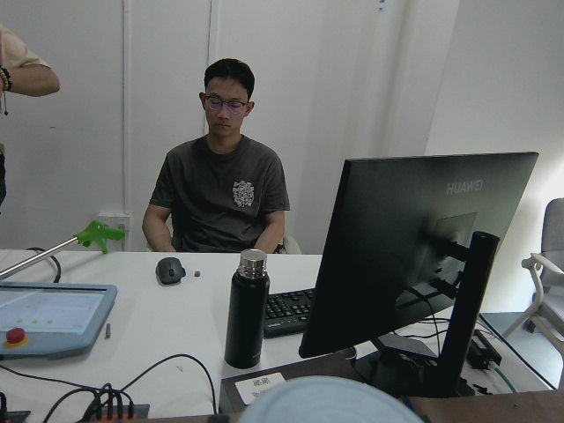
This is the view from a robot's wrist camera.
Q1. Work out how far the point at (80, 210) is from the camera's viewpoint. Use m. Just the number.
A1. 2.28

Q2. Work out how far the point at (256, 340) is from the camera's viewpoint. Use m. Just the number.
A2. 0.76

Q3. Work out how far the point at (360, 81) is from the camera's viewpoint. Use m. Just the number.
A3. 2.34

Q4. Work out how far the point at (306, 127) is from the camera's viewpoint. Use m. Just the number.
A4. 2.40

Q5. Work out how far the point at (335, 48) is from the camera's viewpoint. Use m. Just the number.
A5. 2.27

